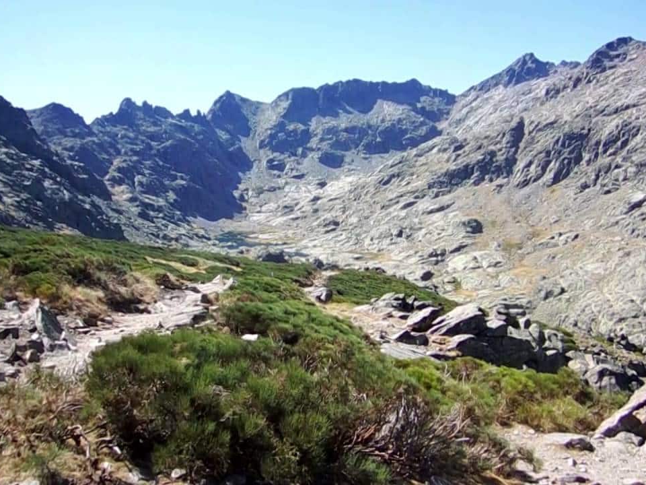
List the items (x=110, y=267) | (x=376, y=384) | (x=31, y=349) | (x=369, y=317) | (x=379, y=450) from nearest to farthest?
(x=379, y=450) < (x=376, y=384) < (x=31, y=349) < (x=110, y=267) < (x=369, y=317)

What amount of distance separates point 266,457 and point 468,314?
20734 mm

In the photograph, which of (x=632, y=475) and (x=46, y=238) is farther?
(x=46, y=238)

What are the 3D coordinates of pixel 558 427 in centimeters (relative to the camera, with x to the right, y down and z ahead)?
(597, 470, 1159)

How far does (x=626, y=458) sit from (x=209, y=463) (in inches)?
336

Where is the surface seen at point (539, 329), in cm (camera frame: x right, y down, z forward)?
(1408, 569, 2973)

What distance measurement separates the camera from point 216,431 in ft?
17.5

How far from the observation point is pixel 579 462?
29.6ft

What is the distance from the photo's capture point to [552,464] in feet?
29.0

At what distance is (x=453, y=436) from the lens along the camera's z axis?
695cm

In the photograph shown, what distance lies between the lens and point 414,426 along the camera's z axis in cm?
658

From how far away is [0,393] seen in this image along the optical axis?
18.5 ft

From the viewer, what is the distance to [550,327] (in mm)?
40811

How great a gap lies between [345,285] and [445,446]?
49.8 metres

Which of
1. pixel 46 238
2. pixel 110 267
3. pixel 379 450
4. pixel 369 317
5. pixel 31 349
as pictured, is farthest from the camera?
pixel 46 238

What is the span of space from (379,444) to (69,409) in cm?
396

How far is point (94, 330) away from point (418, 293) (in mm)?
51074

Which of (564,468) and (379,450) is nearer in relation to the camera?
(379,450)

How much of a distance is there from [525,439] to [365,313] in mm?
20910

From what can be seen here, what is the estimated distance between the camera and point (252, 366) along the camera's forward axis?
22.9 ft

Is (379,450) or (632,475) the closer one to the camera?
(379,450)

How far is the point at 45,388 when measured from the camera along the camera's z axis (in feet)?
18.9

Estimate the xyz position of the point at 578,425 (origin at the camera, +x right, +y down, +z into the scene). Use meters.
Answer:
(6.75, 4.83, 12.06)
